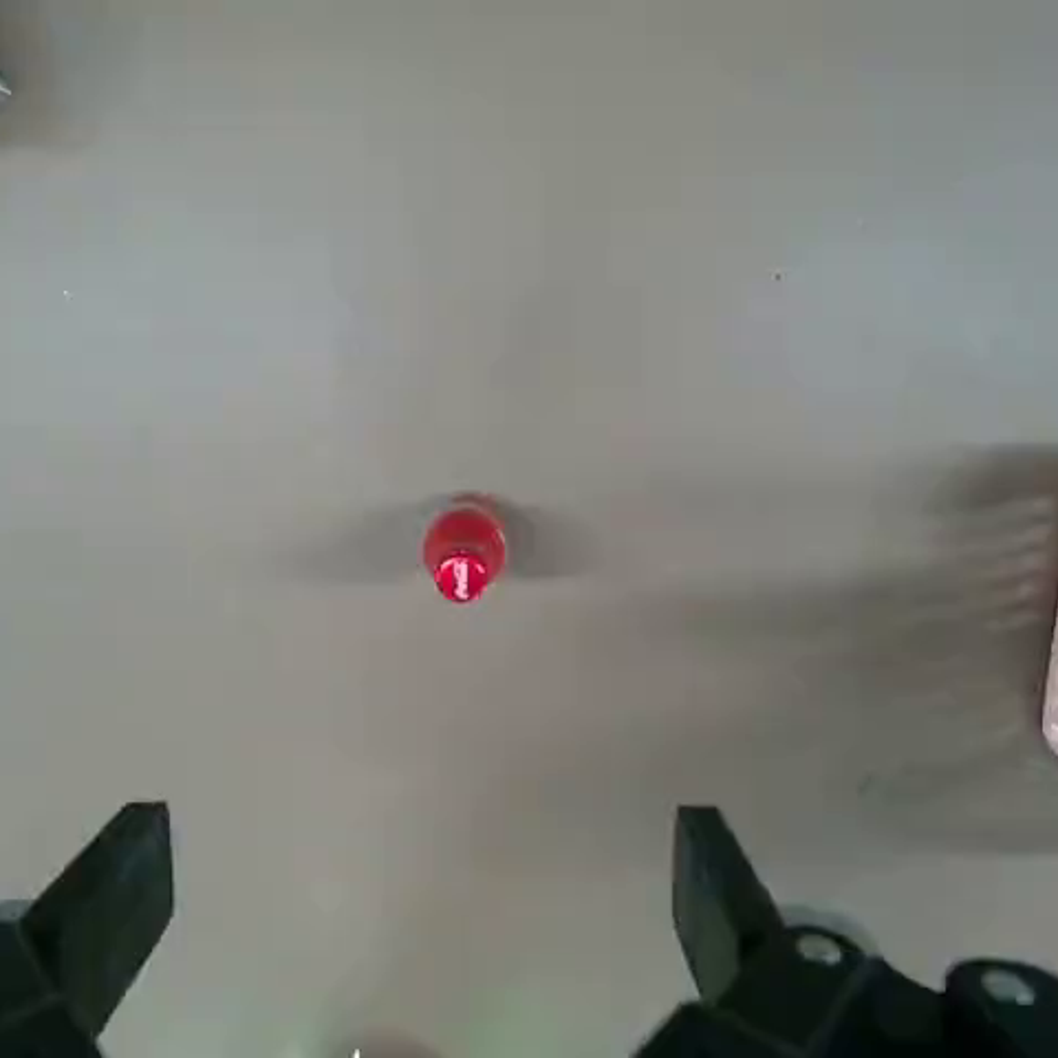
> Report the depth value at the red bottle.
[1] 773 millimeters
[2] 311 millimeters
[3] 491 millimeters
3
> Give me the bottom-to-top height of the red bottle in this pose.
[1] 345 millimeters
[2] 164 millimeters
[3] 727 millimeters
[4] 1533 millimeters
2
